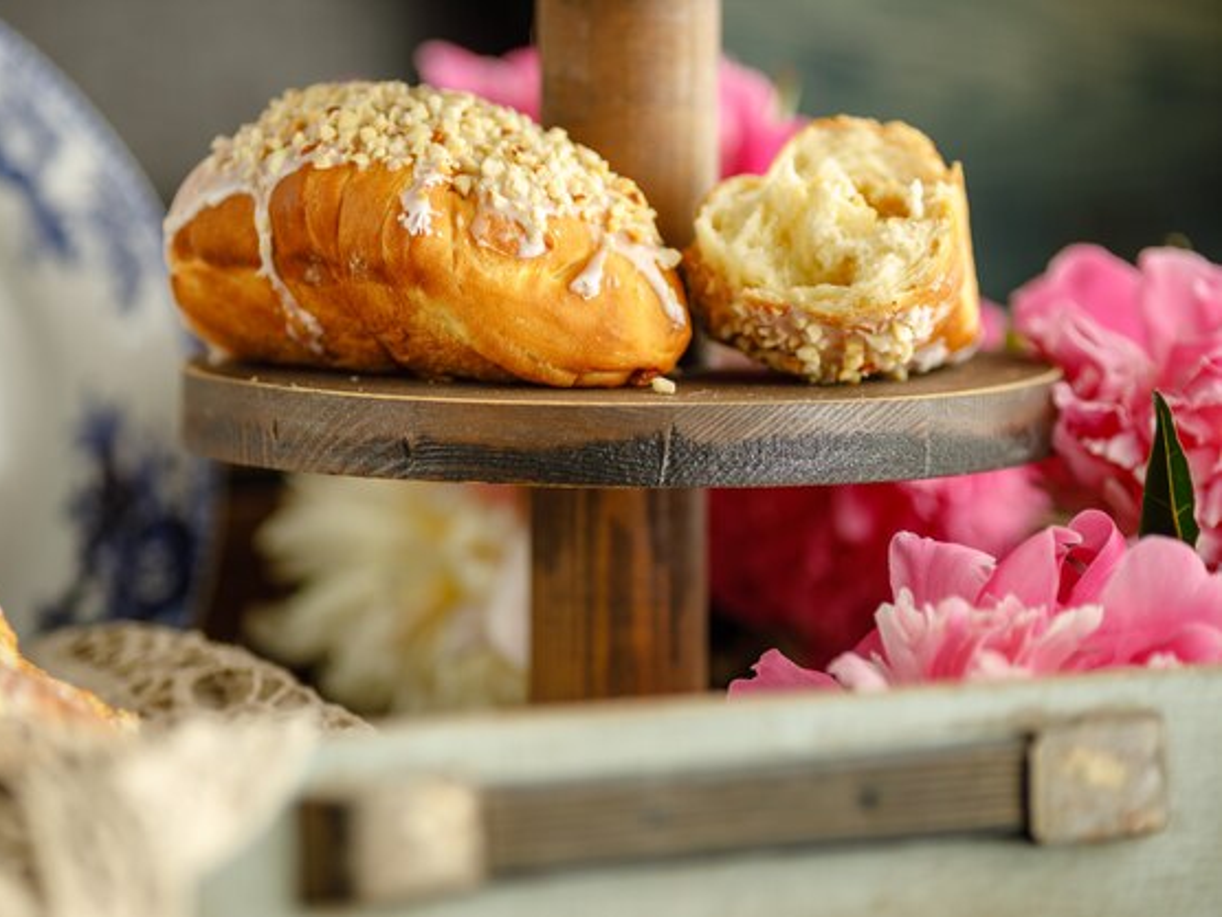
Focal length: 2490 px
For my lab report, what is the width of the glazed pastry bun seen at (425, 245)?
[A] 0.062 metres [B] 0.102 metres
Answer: [A]
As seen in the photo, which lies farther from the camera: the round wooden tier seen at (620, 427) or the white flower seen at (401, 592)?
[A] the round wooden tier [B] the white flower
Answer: [B]
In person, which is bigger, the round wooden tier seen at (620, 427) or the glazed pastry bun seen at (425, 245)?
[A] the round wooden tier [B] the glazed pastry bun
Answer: [A]
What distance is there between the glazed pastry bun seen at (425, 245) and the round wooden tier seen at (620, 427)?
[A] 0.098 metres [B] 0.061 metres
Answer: [B]
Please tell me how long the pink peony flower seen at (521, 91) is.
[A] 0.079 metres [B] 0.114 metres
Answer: [B]
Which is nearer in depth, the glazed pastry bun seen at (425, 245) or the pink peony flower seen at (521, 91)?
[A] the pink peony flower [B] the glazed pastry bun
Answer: [B]
